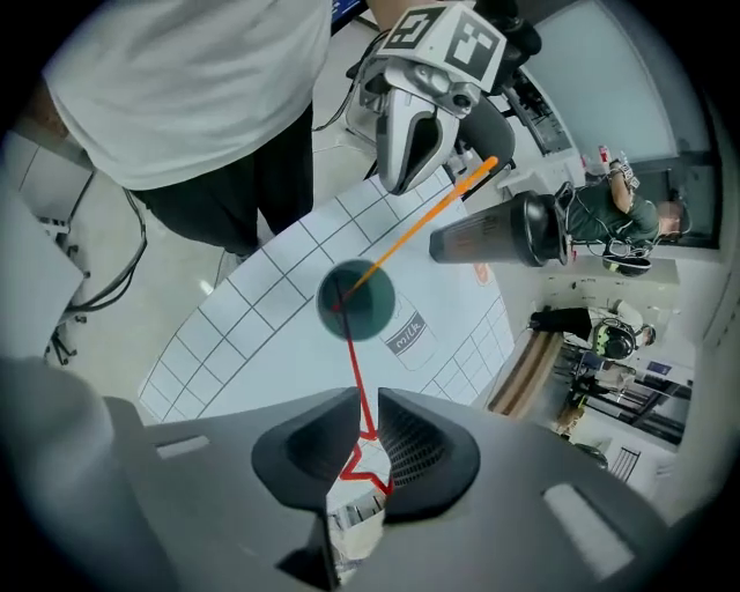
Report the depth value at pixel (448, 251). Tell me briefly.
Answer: About 27.4 cm.
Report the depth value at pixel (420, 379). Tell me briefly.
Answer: About 34.9 cm.
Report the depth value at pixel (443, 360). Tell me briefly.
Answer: About 36.2 cm.
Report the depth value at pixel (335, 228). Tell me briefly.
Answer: About 26.3 cm.
